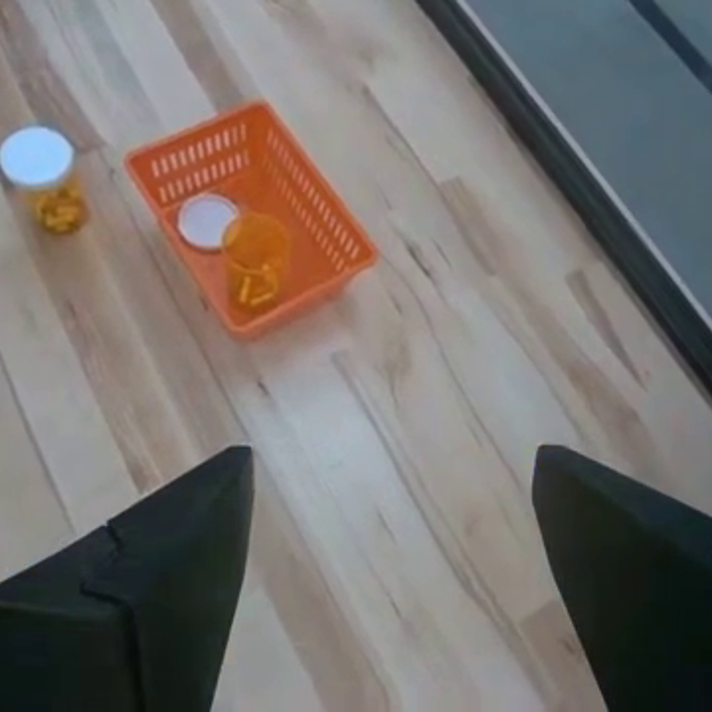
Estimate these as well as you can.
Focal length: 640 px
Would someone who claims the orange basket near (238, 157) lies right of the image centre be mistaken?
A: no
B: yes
B
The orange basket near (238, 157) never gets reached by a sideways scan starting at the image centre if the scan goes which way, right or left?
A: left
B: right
B
